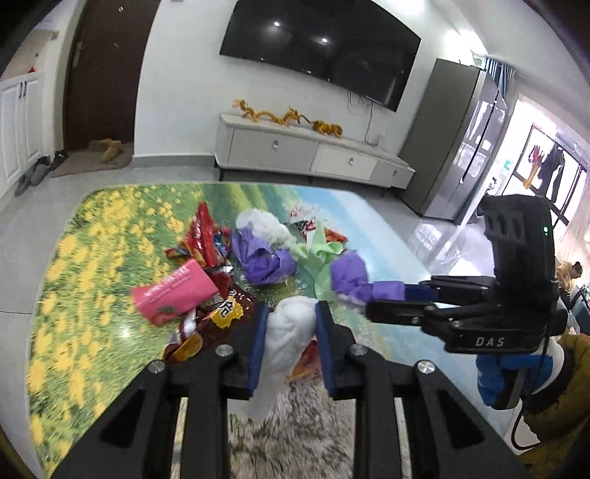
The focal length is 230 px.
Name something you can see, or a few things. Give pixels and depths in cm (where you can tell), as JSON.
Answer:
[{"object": "white TV cabinet", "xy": [306, 155], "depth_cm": 144.5}, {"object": "pink packet", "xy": [173, 291], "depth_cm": 16.9}, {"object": "table", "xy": [92, 228]}, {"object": "white crumpled bag", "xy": [290, 341], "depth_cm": 10.8}, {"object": "grey fridge", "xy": [461, 147], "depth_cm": 150.6}]

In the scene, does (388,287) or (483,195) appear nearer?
(388,287)

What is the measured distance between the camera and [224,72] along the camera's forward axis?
1.082 metres

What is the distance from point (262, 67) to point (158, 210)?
1.430 m

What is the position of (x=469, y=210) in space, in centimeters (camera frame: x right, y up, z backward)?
(235.6, 50.4, -227.9)

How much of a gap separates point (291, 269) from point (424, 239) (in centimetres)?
181.0

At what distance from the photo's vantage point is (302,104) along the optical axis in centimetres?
143.8

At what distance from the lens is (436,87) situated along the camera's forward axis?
1.496 m

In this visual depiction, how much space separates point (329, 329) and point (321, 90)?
1.800 meters

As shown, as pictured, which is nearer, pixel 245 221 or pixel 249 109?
pixel 245 221

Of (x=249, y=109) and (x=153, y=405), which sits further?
(x=249, y=109)

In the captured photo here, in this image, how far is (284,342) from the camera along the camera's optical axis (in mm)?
108

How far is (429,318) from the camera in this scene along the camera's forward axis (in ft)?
0.400

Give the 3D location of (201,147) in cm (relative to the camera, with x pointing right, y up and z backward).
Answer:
(-63.8, 71.4, -140.3)

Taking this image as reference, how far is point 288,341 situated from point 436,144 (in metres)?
2.362

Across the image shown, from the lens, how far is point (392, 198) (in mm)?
2172

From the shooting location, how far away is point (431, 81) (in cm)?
151.7

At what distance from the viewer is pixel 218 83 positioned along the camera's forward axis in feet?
3.683
